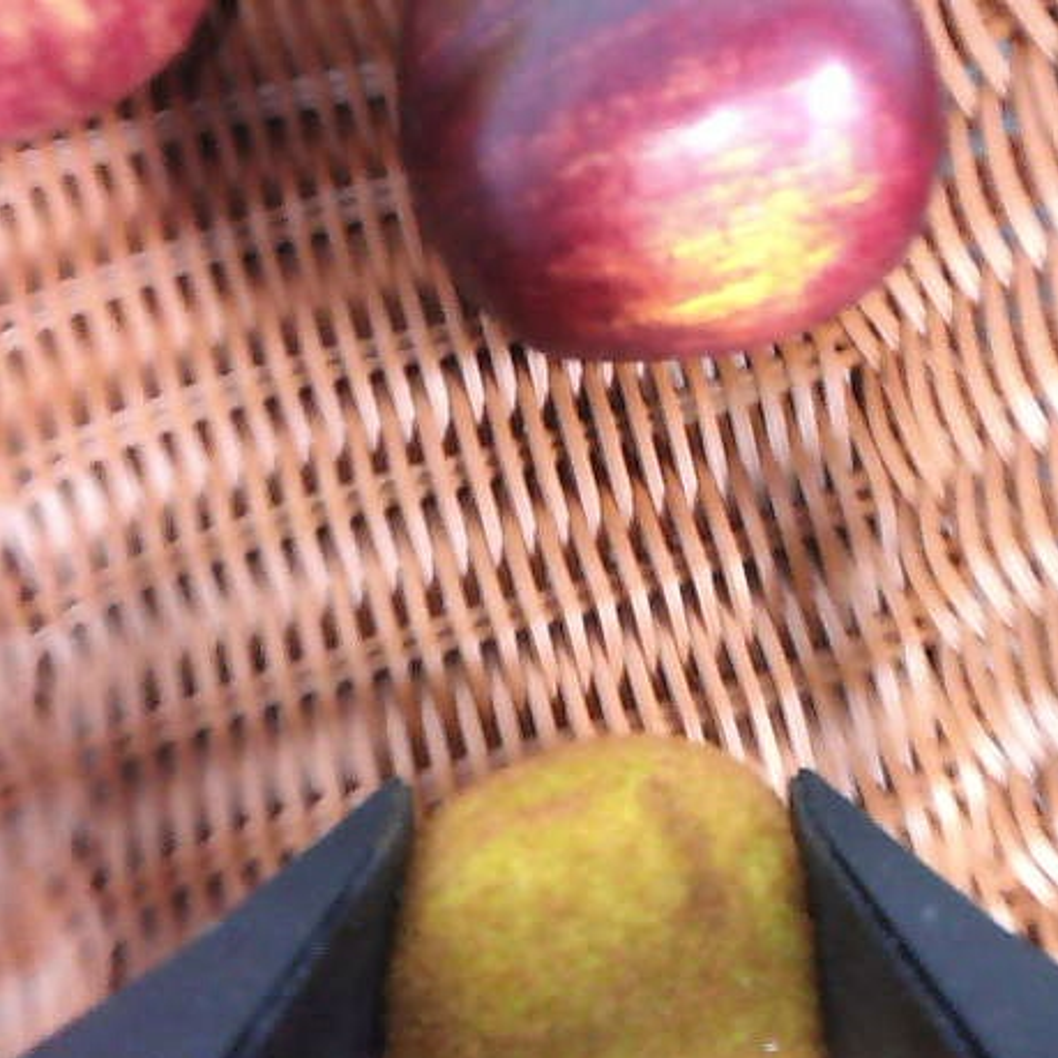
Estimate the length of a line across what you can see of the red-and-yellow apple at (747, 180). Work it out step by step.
Real size ≈ 6.2 cm
Edges: (409, 180), (932, 180)
Size in the image = 932 - 409 = 523 px
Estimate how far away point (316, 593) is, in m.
0.156
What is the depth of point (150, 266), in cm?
15.7
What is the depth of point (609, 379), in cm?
16.3
